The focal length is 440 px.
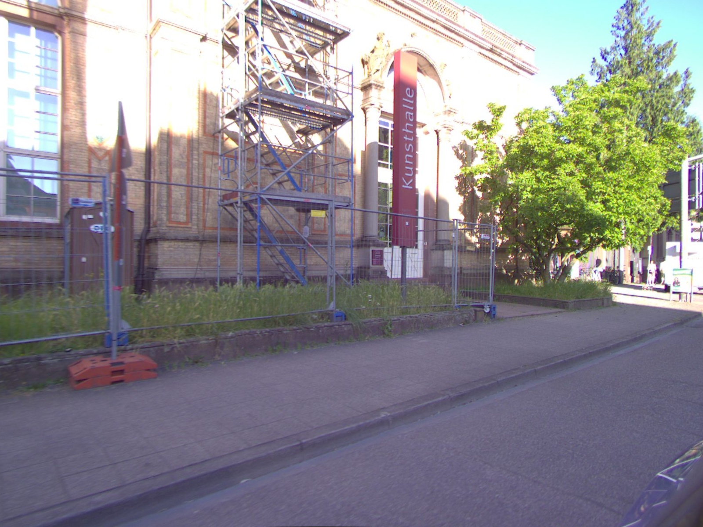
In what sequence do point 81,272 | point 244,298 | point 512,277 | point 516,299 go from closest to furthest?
point 244,298 < point 81,272 < point 516,299 < point 512,277

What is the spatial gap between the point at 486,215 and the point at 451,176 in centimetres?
258

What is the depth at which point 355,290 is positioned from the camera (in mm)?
9448

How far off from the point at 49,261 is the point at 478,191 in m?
14.6

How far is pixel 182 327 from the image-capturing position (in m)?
5.78

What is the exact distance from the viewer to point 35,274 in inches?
341

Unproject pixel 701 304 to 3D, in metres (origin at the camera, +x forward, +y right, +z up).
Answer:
(15.88, 11.99, -1.36)

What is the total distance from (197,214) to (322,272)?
386 cm

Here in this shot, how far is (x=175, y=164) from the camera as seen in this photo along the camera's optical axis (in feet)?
32.0

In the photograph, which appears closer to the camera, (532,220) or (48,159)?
(48,159)

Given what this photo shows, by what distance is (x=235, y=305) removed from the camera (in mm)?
6720

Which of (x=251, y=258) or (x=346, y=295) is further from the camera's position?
(x=251, y=258)

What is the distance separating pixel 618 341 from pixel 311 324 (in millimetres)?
5787

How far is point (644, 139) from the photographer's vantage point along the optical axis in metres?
13.9

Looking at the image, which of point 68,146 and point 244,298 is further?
point 68,146

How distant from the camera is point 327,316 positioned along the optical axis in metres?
7.38

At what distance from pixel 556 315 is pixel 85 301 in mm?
10443

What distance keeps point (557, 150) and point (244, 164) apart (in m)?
9.53

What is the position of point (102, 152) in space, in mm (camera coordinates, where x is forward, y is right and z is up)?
(9572, -5690, 2438)

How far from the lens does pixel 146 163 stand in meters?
9.94

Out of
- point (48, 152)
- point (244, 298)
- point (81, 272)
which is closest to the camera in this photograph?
point (244, 298)

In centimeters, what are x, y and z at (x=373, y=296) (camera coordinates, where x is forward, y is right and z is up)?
(935, 45, -68)

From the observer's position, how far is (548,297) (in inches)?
532
